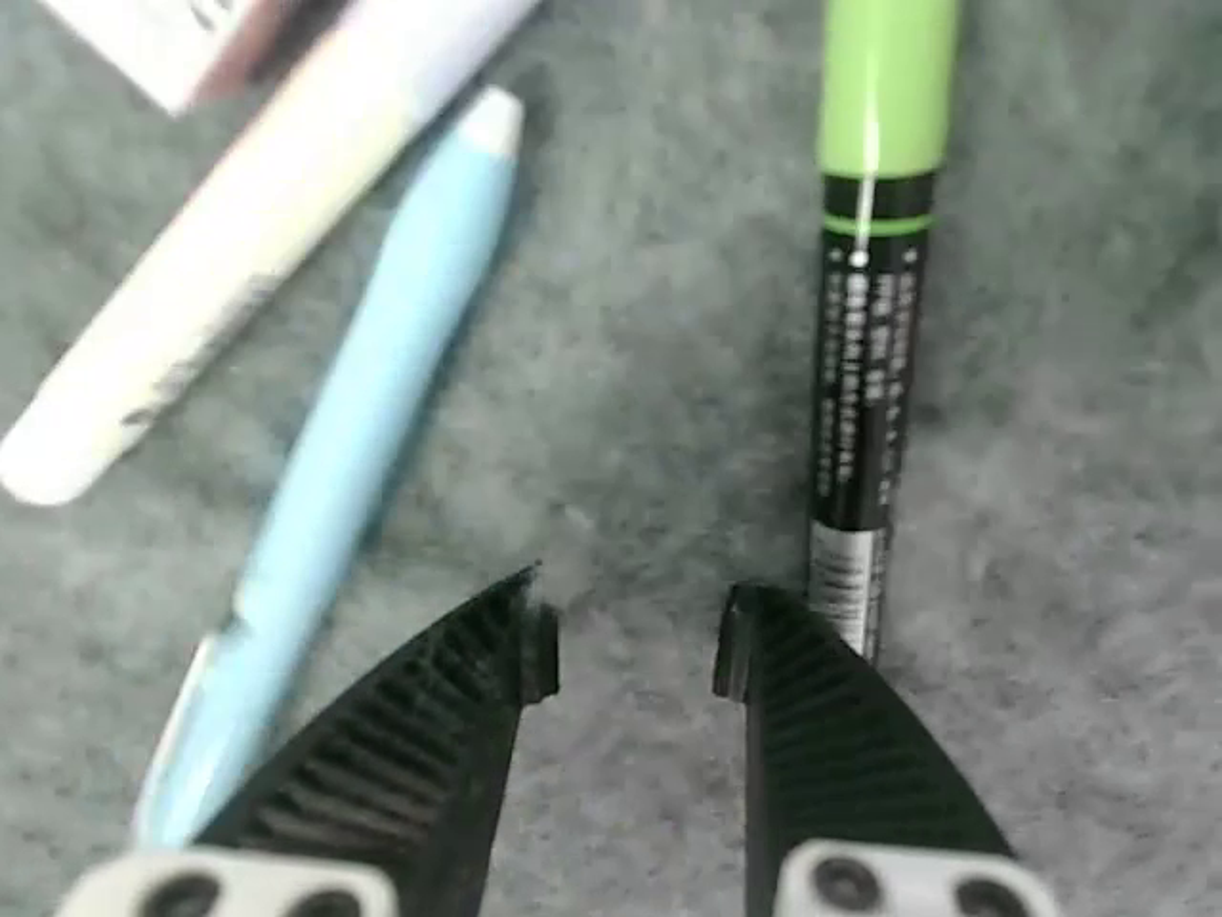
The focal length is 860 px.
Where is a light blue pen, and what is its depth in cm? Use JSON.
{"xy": [443, 237], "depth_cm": 9.3}
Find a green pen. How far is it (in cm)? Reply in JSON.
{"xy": [888, 58], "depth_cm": 8.1}
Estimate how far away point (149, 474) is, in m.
0.12
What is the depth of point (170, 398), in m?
0.11
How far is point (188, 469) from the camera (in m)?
0.12
